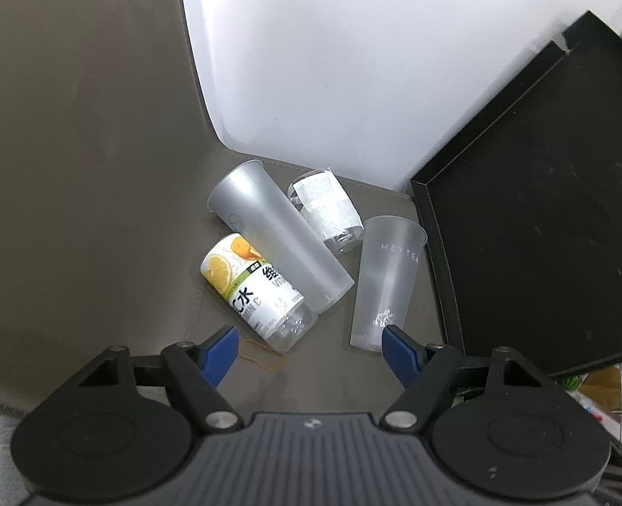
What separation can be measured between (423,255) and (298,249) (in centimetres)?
24.1

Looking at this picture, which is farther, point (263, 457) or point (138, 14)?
point (138, 14)

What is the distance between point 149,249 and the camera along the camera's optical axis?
0.30 metres

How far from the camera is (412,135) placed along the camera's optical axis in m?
0.45

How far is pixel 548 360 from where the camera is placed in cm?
26.5

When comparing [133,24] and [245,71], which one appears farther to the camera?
[245,71]

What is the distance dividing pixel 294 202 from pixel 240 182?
0.08 m

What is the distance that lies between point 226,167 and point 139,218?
18.4cm

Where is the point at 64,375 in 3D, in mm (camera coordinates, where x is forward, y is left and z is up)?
(178, 197, -96)

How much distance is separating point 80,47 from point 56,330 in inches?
8.08

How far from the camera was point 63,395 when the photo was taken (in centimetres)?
5.4

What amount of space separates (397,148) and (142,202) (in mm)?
387

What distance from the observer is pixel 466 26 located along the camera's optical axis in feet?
0.92

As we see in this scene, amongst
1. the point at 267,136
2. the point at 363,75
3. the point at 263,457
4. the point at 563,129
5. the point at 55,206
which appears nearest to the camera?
the point at 263,457

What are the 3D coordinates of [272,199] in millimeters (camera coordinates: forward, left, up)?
(341, 42, 59)

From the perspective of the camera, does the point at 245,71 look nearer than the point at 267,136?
Yes

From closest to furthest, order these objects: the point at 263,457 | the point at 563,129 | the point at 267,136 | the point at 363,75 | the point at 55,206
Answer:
1. the point at 263,457
2. the point at 55,206
3. the point at 563,129
4. the point at 363,75
5. the point at 267,136

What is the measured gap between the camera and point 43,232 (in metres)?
0.15

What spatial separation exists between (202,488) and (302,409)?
304mm

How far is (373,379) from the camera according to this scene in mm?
356

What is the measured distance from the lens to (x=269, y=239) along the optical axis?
33.7 cm

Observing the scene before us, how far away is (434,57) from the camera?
0.33 m

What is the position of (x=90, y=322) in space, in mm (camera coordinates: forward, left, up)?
(214, 188, -59)
